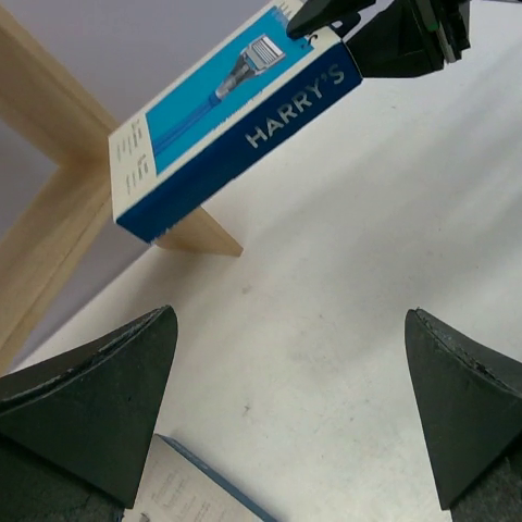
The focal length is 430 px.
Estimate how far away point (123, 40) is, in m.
0.595
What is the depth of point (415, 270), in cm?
49.2
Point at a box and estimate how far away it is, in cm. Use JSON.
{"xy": [263, 82], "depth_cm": 27.8}
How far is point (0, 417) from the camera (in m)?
0.063
